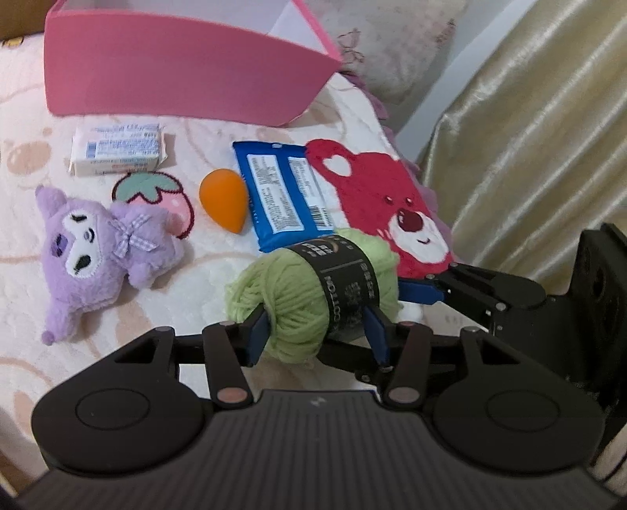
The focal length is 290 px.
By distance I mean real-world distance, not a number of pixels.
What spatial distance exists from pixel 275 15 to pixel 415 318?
460 mm

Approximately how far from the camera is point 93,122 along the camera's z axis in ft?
0.646

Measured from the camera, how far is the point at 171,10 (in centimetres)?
27.0

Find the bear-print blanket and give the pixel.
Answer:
(24, 275)

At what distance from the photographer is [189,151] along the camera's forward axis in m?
0.245

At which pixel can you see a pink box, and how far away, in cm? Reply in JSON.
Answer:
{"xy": [176, 67], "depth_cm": 19.7}

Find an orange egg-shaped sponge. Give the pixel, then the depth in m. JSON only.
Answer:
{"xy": [224, 200], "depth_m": 0.217}

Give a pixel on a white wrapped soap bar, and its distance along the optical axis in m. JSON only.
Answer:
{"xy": [120, 148], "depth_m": 0.188}

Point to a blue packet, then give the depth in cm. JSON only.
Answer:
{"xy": [280, 192], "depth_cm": 26.0}

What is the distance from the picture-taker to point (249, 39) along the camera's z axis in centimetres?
19.7

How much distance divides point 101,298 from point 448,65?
1008mm

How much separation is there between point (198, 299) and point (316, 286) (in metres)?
0.096

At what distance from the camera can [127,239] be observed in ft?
0.504

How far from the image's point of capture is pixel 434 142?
615mm

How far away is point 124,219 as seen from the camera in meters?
0.162

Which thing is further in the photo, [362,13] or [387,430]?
[362,13]

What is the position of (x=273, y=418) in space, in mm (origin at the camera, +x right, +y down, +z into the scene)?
(-9, 36, 51)

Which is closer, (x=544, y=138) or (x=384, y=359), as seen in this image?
(x=384, y=359)

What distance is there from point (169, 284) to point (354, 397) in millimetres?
170

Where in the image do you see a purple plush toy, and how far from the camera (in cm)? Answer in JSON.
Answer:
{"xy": [98, 251], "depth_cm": 13.9}

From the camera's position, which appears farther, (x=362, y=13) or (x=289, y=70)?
(x=362, y=13)

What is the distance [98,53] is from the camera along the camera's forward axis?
0.474 ft

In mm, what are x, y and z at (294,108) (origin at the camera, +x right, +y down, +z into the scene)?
(-25, -148, 300)
